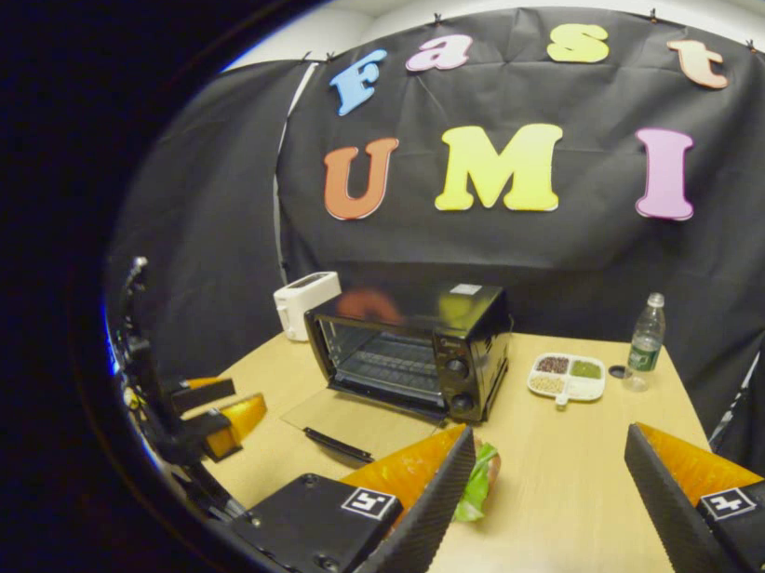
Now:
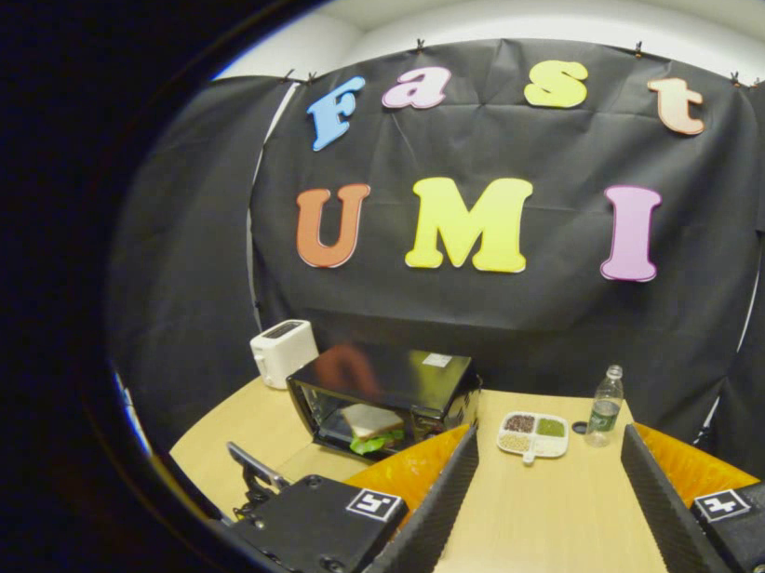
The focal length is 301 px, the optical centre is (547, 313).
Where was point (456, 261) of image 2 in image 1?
[487, 202]
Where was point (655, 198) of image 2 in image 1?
[687, 141]
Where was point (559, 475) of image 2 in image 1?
[594, 422]
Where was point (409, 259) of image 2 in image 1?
[439, 203]
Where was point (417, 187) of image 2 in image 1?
[446, 136]
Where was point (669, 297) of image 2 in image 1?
[707, 240]
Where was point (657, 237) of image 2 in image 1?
[692, 177]
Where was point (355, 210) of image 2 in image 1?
[384, 162]
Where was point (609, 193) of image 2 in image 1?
[640, 134]
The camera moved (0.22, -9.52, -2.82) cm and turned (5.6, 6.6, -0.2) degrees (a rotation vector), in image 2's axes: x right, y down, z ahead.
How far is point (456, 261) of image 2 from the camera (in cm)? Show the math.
Match in image 1: (487, 202)
Lens distortion: too large to triangulate
Estimated depth ≈ 73.5 cm
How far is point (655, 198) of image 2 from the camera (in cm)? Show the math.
Match in image 1: (687, 141)
Lens distortion: too large to triangulate
Estimated depth ≈ 69.5 cm
